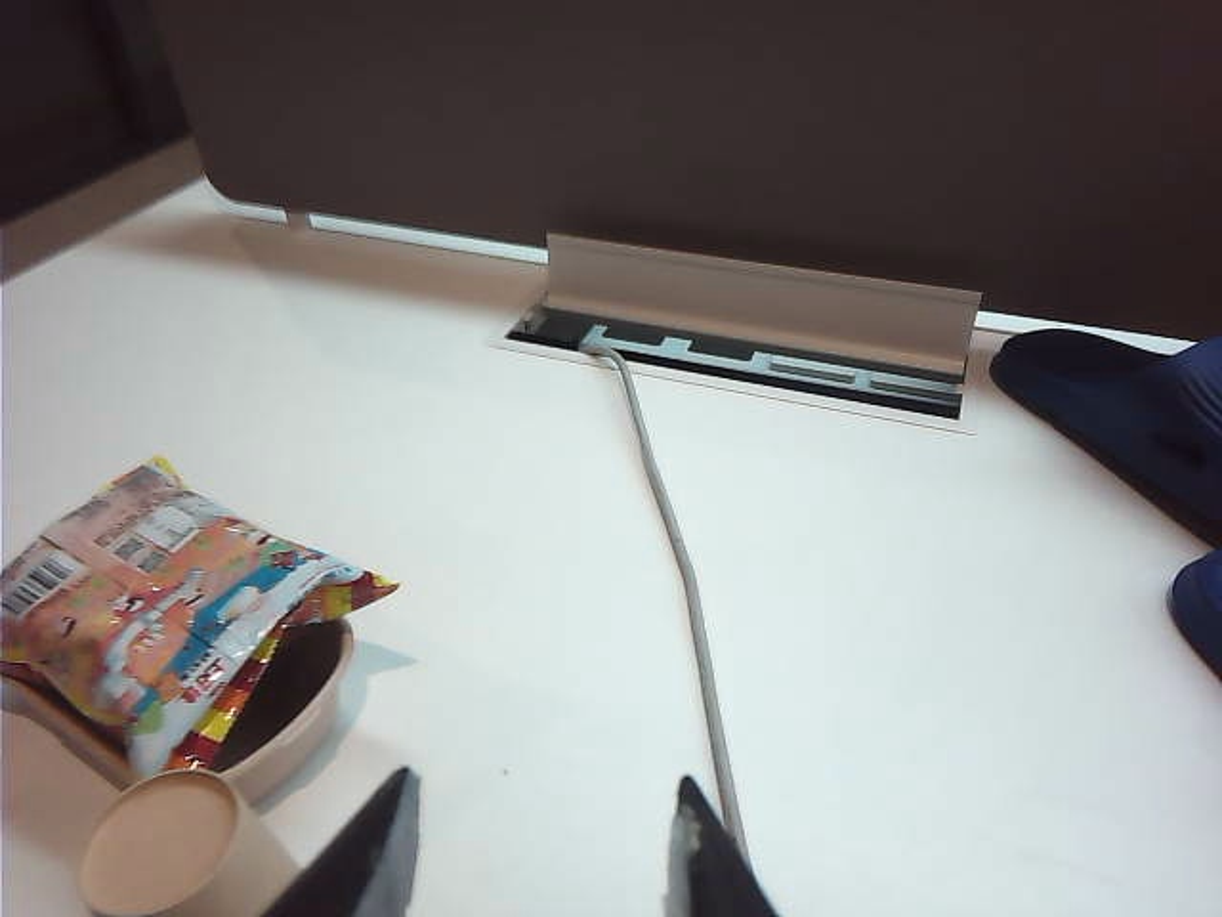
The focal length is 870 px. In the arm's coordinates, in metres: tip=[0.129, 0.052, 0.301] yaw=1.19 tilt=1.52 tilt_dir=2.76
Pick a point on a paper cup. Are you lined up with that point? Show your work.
Paper cup: at (163, 845)
Spot straight below the gripper: below the picture
Offset right in the picture ≈ -0.161 m
Offset up in the picture ≈ 0.108 m
Picture right, in the arm's axes = (cos(yaw), sin(yaw)) = (cos(1.19), sin(1.19)) = (0.372, 0.928)
Picture up, in the arm's axes = (-sin(yaw), cos(yaw)) = (-0.928, 0.372)
Move = offset right · picture right + offset up · picture up = -0.161 · (0.372, 0.928) + 0.108 · (-0.928, 0.372) = (-0.160, -0.109) m
New position = tip + move = (0.129, 0.052) + (-0.160, -0.109) = (-0.031, -0.057) m
Length of the move = √((-0.160)² + (-0.109)²) = 0.194 m
Lined up (within 0.02 m)? 0.194 ≥ 0.02, so no
